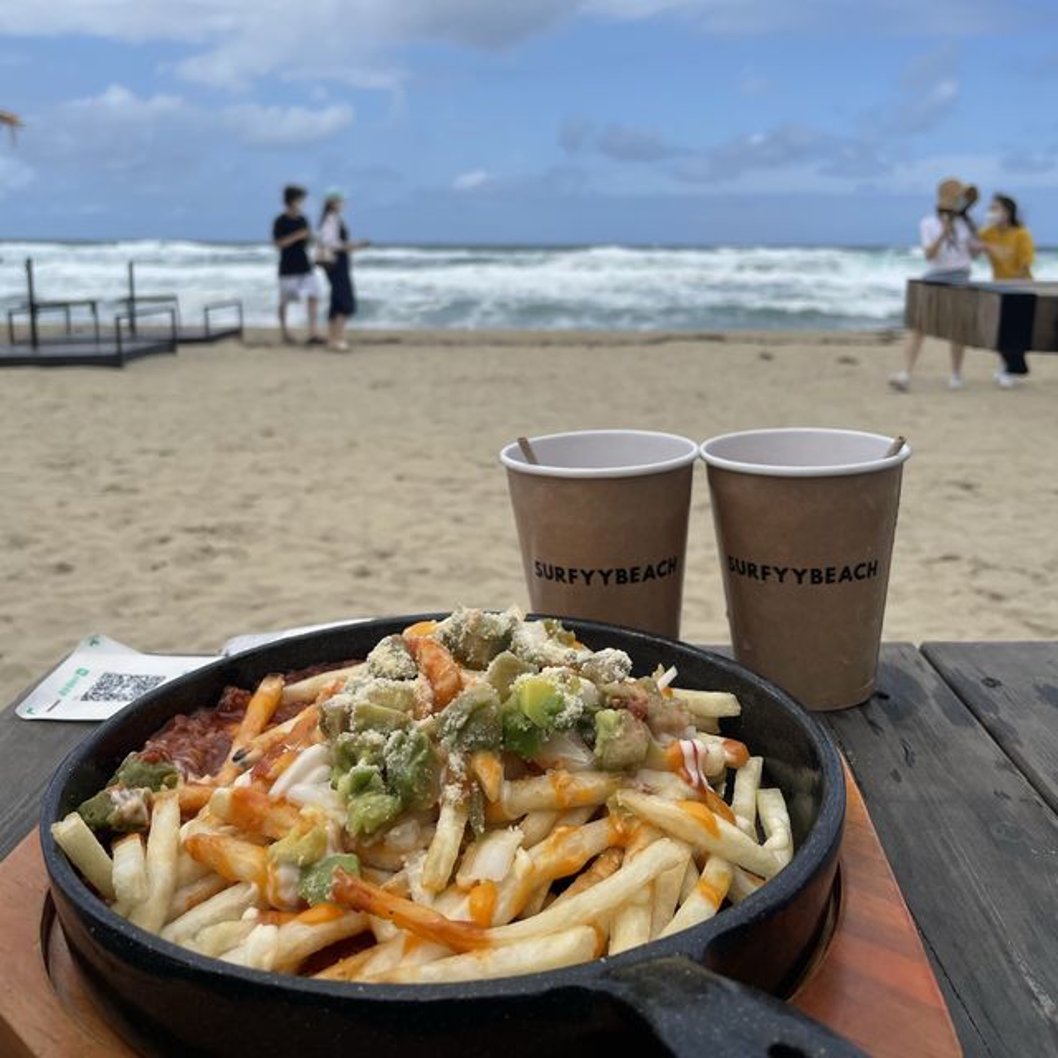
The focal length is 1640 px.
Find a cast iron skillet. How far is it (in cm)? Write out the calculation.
Location: (511, 1005)
Edge pixels: (61, 919), (822, 913)
Apparent size = √((822 − 61)² + (919 − 913)²) = 761 px
Actual size ≈ 18.9 cm
Depth = focal length × actual size ÷ apparent size = 1640 × 18.9 ÷ 761 = 40.7 cm
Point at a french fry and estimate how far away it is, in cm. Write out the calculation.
Location: (503, 959)
Edge pixels: (369, 979), (597, 943)
Apparent size = √((597 − 369)² + (979 − 943)²) = 231 px
Actual size ≈ 6.1 cm
Depth = focal length × actual size ÷ apparent size = 1640 × 6.1 ÷ 231 = 43.3 cm
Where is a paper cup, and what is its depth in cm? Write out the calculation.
Location: (807, 552)
Edge pixels: (794, 430), (820, 708)
Apparent size = √((820 − 794)² + (708 − 430)²) = 279 px
Actual size ≈ 11.4 cm
Depth = focal length × actual size ÷ apparent size = 1640 × 11.4 ÷ 279 = 67.0 cm
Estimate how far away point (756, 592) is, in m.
0.676
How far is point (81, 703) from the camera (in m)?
0.695
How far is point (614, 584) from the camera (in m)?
0.680
